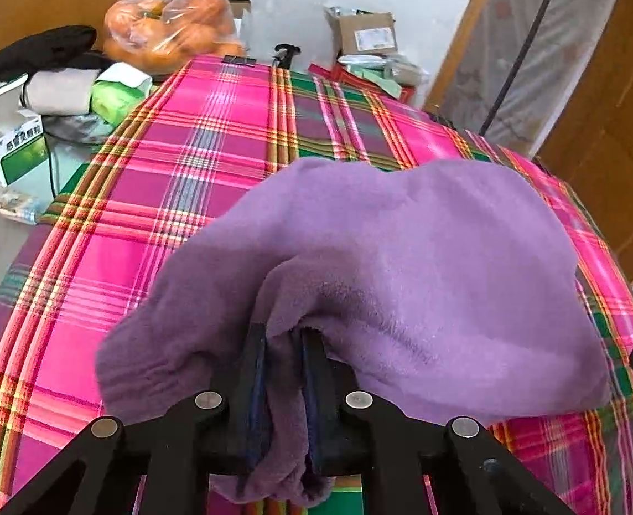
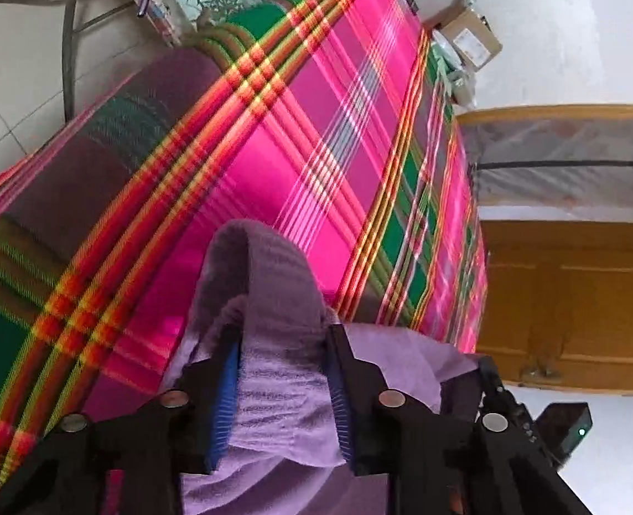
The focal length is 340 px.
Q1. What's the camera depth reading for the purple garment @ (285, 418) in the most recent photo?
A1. Roughly 131mm.

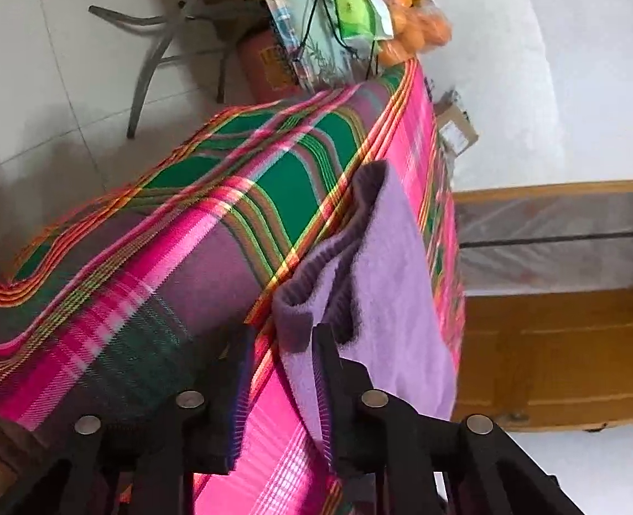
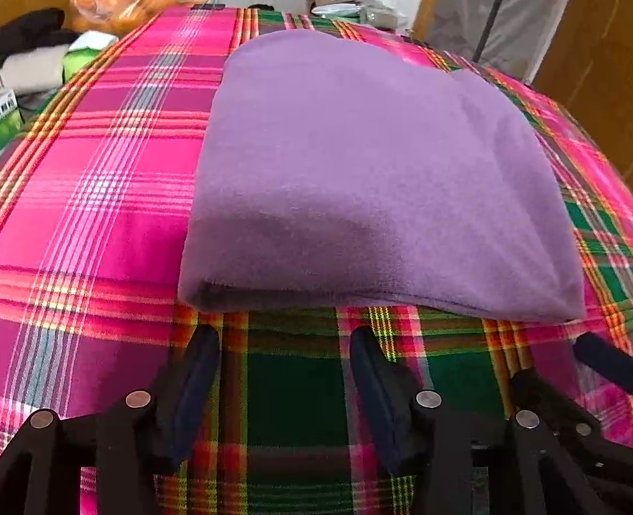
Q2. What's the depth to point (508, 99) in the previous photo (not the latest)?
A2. Roughly 1225mm.

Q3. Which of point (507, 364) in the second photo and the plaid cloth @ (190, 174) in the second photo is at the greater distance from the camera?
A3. Point (507, 364) in the second photo.

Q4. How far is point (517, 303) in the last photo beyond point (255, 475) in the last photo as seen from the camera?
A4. Roughly 39mm.

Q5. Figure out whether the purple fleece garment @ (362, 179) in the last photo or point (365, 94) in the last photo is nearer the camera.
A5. The purple fleece garment @ (362, 179) in the last photo.

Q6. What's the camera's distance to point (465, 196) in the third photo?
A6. Roughly 1563mm.

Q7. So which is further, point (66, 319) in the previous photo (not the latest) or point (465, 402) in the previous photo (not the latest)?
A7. Point (465, 402) in the previous photo (not the latest).

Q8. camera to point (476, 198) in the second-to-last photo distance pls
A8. Roughly 1542mm.

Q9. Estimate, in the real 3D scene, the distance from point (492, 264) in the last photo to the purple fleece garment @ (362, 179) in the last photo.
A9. Roughly 71mm.

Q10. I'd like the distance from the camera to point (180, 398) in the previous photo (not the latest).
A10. Roughly 77mm.

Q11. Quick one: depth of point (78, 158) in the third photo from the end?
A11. Roughly 92mm.

